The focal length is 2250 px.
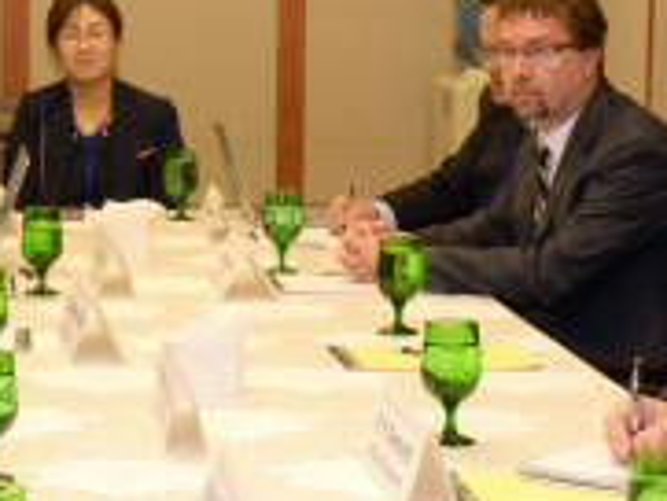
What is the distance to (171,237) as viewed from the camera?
5906 mm

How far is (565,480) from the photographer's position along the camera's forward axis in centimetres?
287

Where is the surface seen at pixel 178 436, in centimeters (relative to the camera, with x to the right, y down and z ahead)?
(-21, 25, 300)

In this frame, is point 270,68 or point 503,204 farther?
point 270,68

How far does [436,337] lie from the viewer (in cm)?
297

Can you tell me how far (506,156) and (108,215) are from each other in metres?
1.83

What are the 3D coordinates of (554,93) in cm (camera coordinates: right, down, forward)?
(52, -37, 540)

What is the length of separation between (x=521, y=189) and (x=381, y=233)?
824 millimetres

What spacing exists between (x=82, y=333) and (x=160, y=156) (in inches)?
130

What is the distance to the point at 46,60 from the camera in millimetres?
9712

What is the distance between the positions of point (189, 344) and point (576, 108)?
2.21 m

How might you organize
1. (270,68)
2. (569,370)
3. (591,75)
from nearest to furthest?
(569,370) → (591,75) → (270,68)

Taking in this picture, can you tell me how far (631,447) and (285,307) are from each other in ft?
5.23

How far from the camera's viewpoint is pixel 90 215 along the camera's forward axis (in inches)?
251

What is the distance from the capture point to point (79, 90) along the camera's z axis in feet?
23.1

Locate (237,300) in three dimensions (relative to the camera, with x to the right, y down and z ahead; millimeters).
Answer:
(-195, 101, 4583)

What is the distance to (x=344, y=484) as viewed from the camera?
2.83 m

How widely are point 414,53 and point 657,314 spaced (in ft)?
16.1

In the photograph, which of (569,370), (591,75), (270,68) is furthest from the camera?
(270,68)

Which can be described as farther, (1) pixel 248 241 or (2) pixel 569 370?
(1) pixel 248 241

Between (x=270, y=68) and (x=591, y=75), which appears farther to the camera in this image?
(x=270, y=68)

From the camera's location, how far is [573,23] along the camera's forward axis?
17.5 ft

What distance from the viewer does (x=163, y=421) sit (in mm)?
3203
